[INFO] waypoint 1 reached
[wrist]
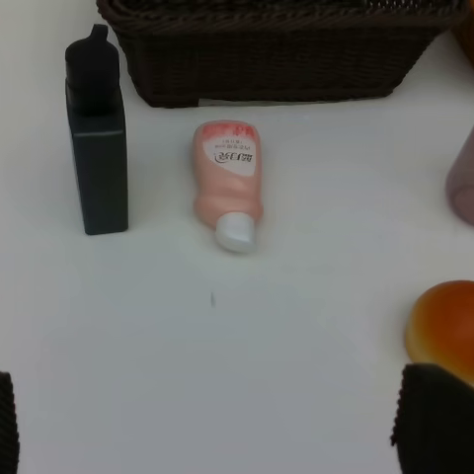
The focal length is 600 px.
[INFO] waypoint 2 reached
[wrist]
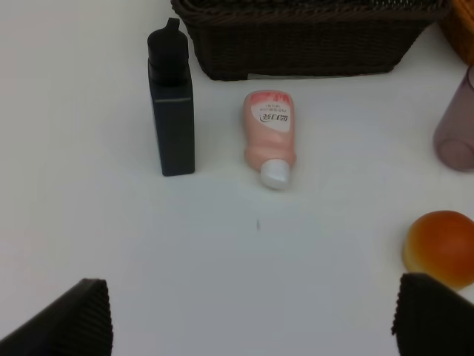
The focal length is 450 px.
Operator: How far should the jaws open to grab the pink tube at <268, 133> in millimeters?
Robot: about 48 mm
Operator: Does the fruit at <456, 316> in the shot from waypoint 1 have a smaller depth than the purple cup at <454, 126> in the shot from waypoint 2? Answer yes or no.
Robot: yes
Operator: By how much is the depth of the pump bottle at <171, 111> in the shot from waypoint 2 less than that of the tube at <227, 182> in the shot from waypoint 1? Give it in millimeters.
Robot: 71 mm
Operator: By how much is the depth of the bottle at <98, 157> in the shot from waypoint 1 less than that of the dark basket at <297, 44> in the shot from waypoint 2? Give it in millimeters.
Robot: 111 mm
